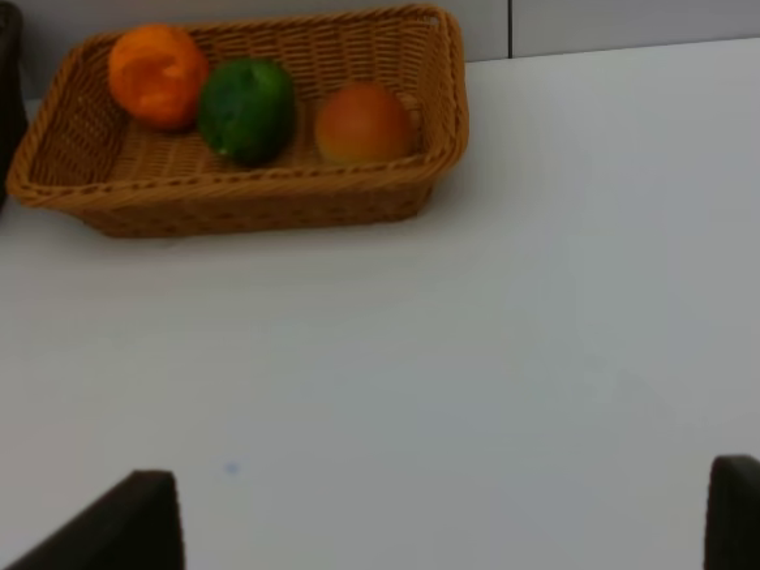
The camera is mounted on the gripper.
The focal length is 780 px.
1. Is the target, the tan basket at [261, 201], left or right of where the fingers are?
left
